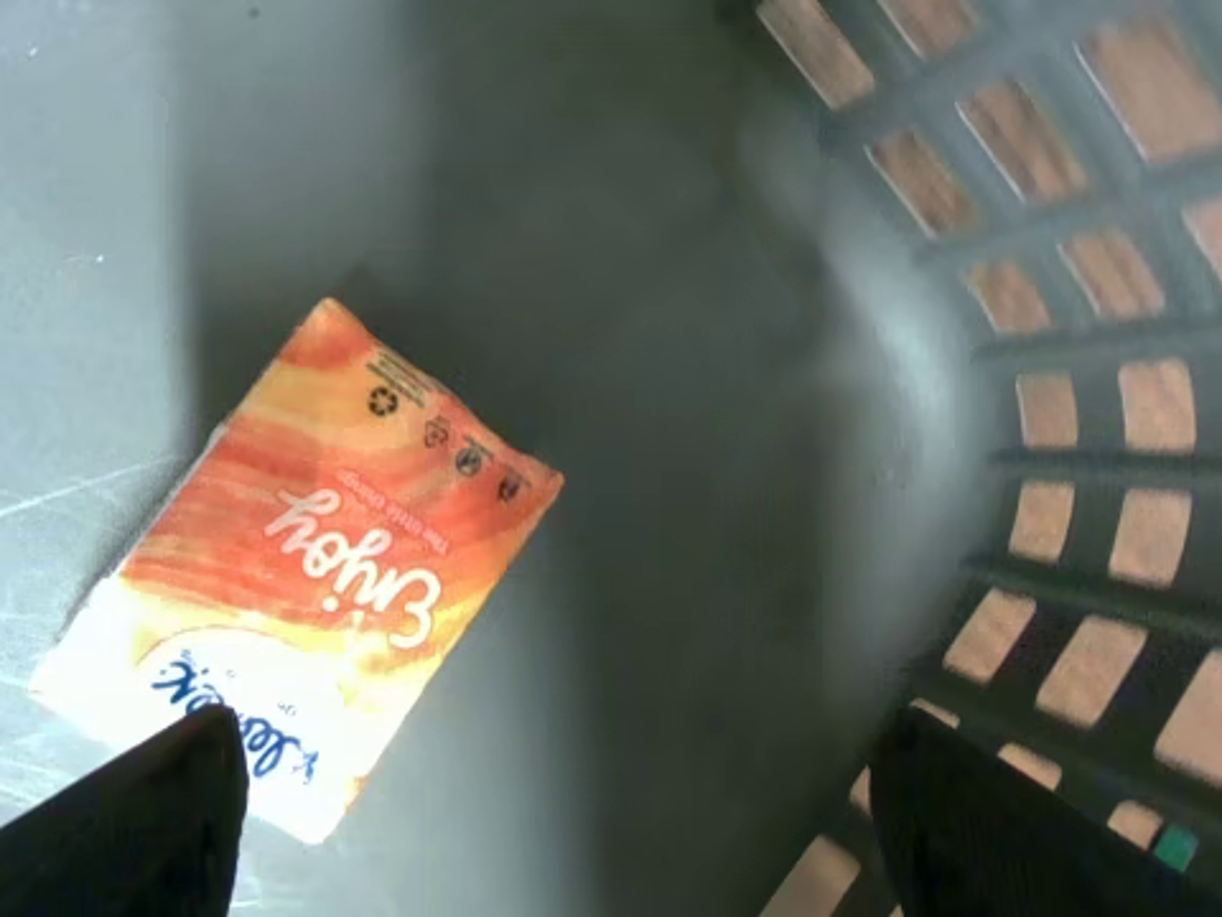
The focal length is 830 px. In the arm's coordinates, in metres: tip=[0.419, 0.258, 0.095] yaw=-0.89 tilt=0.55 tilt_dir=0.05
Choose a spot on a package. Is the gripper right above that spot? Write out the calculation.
Package: pixel (283, 607)
Going straight down, the gripper lands at: (443, 643)
Error right in the picture ≈ -0.026 m
Error up in the picture ≈ 0.007 m
Picture right, in the arm's axes = (cos(yaw), sin(yaw)) = (cos(-0.89), sin(-0.89)) = (0.629, -0.777)
Picture up, in the arm's axes = (-sin(yaw), cos(yaw)) = (0.777, 0.629)
Move = error right * picture right + error up * picture up = -0.026 * (0.629, -0.777) + 0.007 * (0.777, 0.629) = (-0.011, 0.025) m
Goal = tip + move = (0.419, 0.258) + (-0.011, 0.025) = (0.408, 0.283) m
Length of the move = sqrt((-0.011)^2 + 0.025^2) = 0.027 m
Lined up (within 0.02 m)? 0.027 >= 0.02, so no
